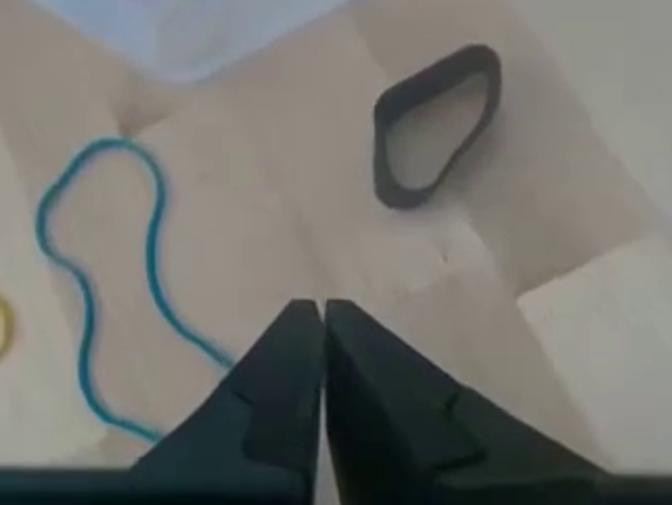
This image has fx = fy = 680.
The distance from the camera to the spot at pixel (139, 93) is 25.1cm.
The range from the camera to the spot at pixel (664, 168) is 21.3cm.
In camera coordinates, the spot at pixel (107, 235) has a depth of 24.3cm.
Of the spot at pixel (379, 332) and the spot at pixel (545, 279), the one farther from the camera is the spot at pixel (545, 279).
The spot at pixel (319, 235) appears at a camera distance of 22.9cm.
